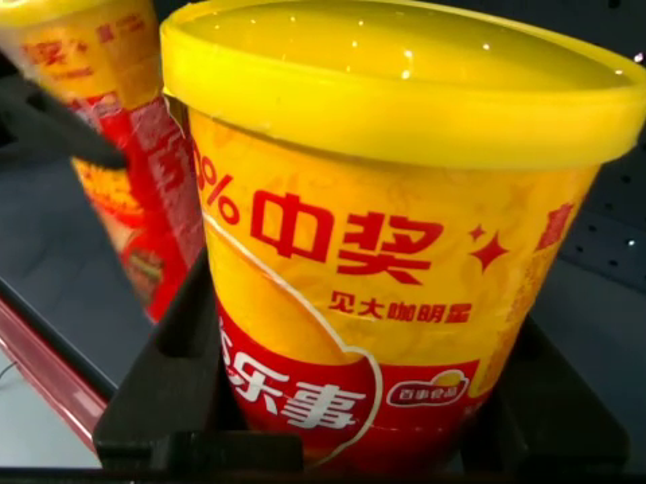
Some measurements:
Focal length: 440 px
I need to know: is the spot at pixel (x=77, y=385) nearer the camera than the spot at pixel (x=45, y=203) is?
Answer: yes
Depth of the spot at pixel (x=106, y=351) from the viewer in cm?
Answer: The spot at pixel (x=106, y=351) sits about 29.9 centimeters away.
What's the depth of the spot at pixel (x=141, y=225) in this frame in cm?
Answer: Close to 21.7 centimeters.
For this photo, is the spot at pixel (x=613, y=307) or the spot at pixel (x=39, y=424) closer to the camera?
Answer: The spot at pixel (x=613, y=307), I think.
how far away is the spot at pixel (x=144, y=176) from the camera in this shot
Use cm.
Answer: The camera is 19.7 centimeters from the spot at pixel (x=144, y=176).
